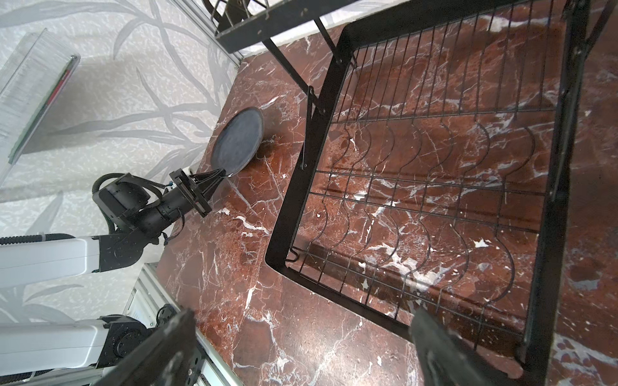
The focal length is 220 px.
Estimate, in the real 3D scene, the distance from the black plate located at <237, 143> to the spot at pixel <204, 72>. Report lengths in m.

0.365 meters

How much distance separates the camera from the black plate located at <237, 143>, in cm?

54.8 centimeters

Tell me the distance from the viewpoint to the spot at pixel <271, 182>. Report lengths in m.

0.475 meters

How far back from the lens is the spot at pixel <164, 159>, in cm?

69.0 centimeters

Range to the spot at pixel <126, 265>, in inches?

15.5 inches

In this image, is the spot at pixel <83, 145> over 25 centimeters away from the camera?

yes

